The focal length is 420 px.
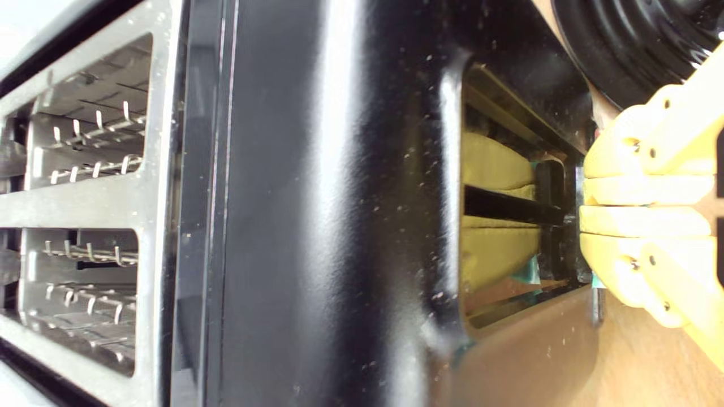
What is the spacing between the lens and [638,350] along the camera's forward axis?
0.883 feet

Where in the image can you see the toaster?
(317,226)

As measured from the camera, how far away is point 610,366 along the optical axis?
0.28 metres

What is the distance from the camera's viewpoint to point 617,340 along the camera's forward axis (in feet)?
0.90
